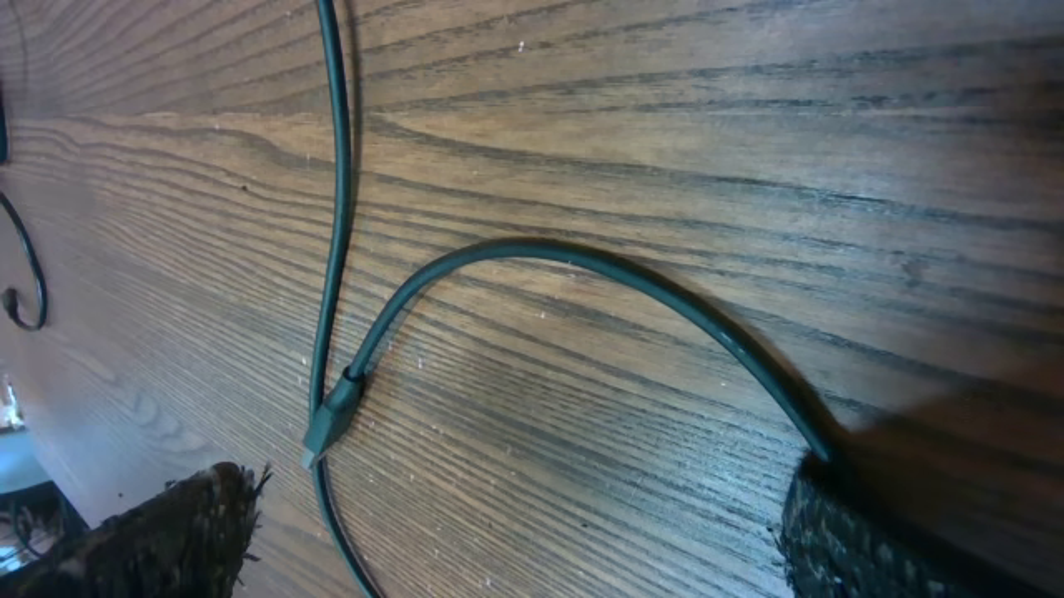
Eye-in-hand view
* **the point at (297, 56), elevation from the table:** 0.0 cm
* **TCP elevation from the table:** 3.1 cm
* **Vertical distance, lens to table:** 9.4 cm
